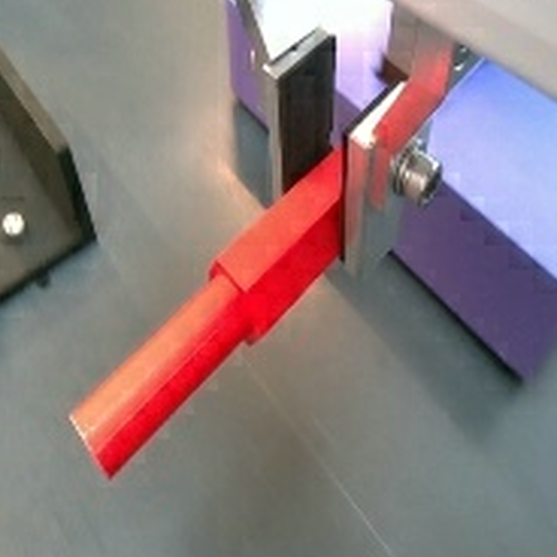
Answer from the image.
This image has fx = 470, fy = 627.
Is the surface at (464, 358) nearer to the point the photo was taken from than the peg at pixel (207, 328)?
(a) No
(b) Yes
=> (a) No
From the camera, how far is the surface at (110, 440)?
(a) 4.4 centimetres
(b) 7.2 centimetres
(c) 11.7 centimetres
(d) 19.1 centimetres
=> (c) 11.7 centimetres
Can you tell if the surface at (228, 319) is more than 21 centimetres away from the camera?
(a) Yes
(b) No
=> (b) No
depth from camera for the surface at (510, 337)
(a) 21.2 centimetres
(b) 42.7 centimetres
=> (a) 21.2 centimetres
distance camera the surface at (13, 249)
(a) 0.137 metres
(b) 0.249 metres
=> (b) 0.249 metres
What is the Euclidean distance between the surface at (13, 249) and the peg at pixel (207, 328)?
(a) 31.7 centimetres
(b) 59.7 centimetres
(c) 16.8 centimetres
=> (c) 16.8 centimetres
